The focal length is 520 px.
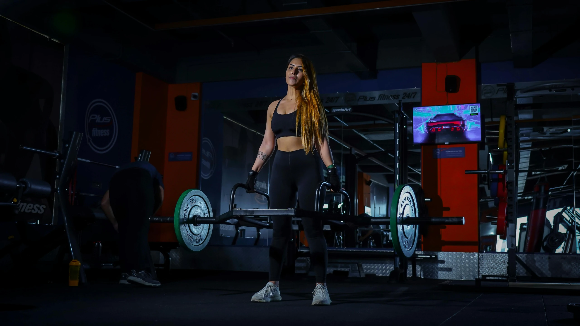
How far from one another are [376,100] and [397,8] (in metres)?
1.87

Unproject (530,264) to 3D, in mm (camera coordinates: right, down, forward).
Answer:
(2839, 1196, 6098)

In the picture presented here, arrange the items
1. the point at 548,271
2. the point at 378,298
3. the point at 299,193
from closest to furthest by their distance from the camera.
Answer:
the point at 299,193 < the point at 378,298 < the point at 548,271

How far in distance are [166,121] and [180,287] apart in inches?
176

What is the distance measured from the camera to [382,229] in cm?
584

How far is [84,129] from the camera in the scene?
271 inches

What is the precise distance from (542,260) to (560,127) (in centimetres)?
223

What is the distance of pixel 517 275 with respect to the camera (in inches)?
245

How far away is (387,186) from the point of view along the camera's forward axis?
8312mm

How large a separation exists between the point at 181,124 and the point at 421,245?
4064 mm

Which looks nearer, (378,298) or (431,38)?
(378,298)

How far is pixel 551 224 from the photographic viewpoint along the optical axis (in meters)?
7.23

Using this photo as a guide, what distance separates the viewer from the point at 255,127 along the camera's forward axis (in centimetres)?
852

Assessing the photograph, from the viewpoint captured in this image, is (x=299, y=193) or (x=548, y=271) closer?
(x=299, y=193)

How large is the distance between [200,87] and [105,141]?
174 cm

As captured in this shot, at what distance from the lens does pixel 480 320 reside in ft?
8.05

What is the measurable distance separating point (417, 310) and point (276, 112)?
1411mm

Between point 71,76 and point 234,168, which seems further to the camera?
point 234,168

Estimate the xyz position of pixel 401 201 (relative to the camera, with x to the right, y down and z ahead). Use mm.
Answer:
(797, 274, 3674)

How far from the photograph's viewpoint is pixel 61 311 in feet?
8.53

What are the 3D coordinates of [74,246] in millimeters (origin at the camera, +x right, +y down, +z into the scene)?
(-1817, 705, 4344)

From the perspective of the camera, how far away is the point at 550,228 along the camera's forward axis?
7246 mm

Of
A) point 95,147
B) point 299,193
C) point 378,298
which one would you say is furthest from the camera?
point 95,147
